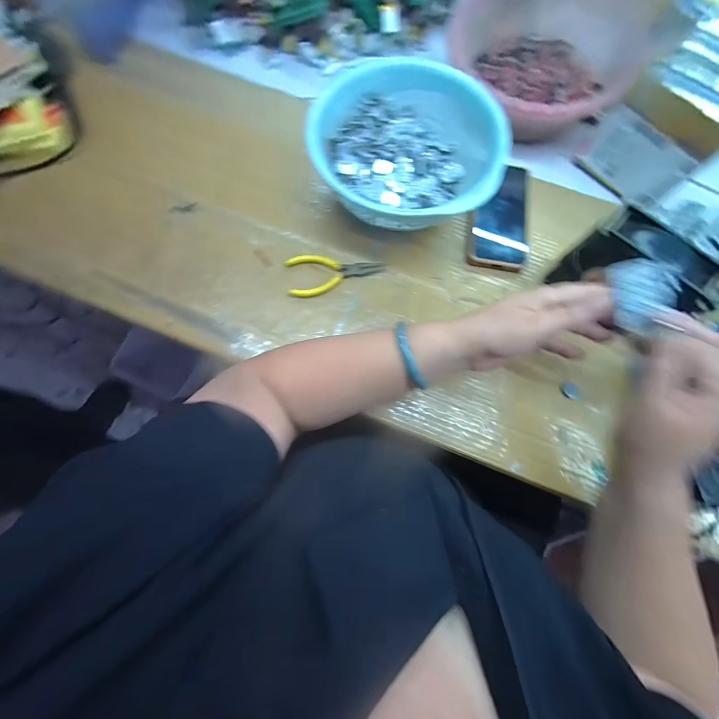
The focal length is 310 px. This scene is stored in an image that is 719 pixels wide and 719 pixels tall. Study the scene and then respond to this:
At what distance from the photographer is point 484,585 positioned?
0.201 meters

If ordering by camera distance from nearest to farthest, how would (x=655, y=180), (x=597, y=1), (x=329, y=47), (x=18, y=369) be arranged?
1. (x=655, y=180)
2. (x=329, y=47)
3. (x=597, y=1)
4. (x=18, y=369)

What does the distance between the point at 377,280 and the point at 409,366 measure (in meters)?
0.162

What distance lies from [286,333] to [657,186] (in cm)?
53.0

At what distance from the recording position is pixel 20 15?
475mm

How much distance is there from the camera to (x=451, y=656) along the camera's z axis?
0.170 m

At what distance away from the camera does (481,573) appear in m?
0.205

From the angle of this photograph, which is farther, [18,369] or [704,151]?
[18,369]

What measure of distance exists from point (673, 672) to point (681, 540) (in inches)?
4.03

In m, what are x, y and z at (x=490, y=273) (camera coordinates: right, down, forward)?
(0.173, -0.113, 0.413)

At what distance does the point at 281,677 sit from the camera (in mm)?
161

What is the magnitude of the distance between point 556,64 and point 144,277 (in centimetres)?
65.1

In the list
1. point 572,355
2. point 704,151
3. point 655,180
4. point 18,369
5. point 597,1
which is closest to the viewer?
point 572,355

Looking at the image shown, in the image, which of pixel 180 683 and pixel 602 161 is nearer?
pixel 180 683

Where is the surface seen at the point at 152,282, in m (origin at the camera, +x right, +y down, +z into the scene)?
(-0.260, -0.097, 0.392)

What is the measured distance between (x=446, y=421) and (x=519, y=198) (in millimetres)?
327

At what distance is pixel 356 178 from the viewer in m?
0.390

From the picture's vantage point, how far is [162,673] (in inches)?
4.94

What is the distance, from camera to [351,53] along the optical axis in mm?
507

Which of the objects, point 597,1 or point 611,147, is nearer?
point 611,147

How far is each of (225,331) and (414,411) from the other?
25.0 centimetres

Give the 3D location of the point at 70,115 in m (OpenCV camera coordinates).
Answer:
(-0.415, -0.350, 0.448)

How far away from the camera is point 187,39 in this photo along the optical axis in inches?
19.61
